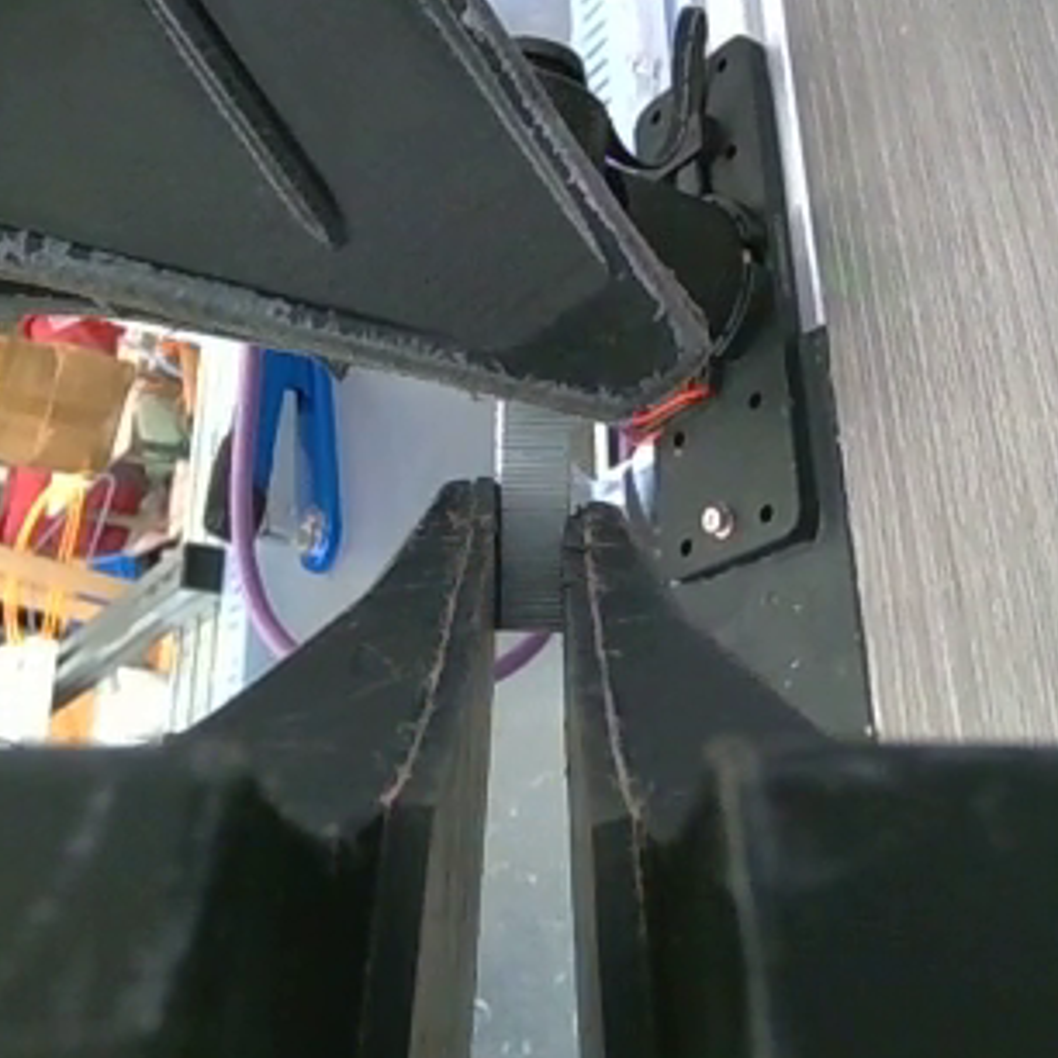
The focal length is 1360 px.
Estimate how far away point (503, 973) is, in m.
0.507
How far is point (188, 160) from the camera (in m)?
0.127
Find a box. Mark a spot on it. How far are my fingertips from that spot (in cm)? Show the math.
Where the fingertips would meet: pixel (529, 512), depth ≈ 14.9 cm
Box: pixel (53, 399), depth ≈ 226.3 cm
Ahead = object depth − fingertip depth = 226.3 − 14.9 = 211.4 cm
Right of the fingertips ≈ -83.8 cm
Down from the fingertips ≈ 6.8 cm
Straight-line distance = √(ahead² + right² + down²) = √(211.4² + (-83.8)² + 6.8²) = 227.5 cm
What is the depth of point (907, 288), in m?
0.422
